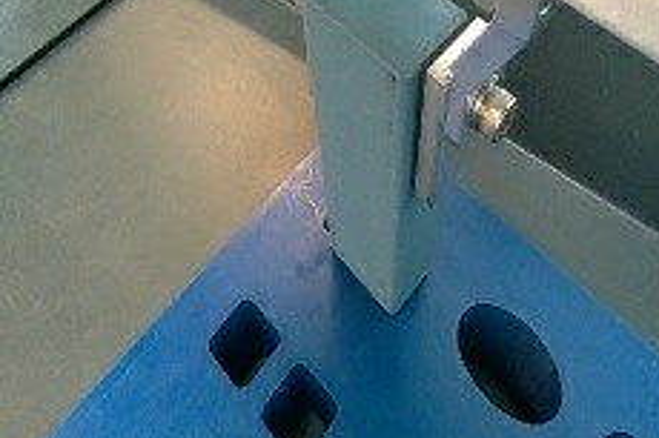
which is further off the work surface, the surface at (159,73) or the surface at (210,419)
the surface at (210,419)

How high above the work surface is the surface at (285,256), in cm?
4.9 cm

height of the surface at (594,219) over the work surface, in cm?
0.0 cm

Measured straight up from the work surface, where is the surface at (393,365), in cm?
4.9 cm

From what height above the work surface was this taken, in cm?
22.4 cm

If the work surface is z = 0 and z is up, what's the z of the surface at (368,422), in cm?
4.9 cm

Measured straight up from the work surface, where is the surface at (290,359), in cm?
5.0 cm

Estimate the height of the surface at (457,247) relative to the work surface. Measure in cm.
4.9 cm

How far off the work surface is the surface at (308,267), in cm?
5.0 cm

